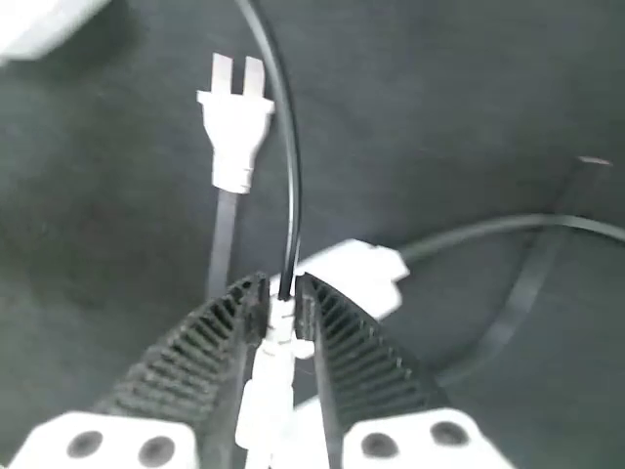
point (133, 296) depth from viewpoint = 20.6 centimeters.
estimated 3D distance, point (86, 452) to point (451, 319) = 15.5 centimeters.
distance from camera to point (205, 414) = 8.2 centimeters.
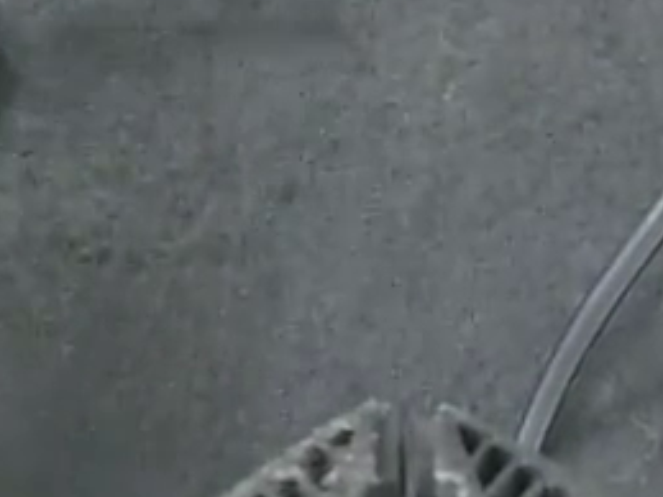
point (439, 96) depth from viewpoint = 22.0 centimeters.
estimated 3D distance, point (198, 21) to point (446, 382) = 8.5 centimeters.
distance from camera to point (198, 21) = 23.1 centimeters.
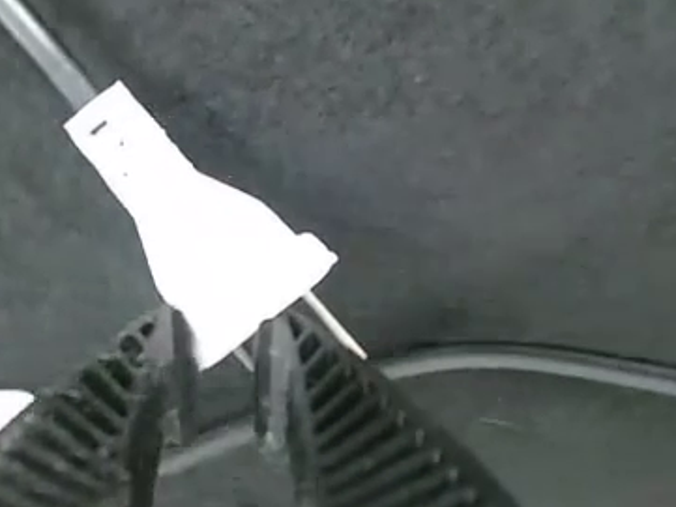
point (476, 178) depth from viewpoint = 13.6 centimeters.
estimated 3D distance, point (590, 81) to point (345, 25) = 3.8 centimeters.
distance from camera to point (173, 133) = 12.8 centimeters.
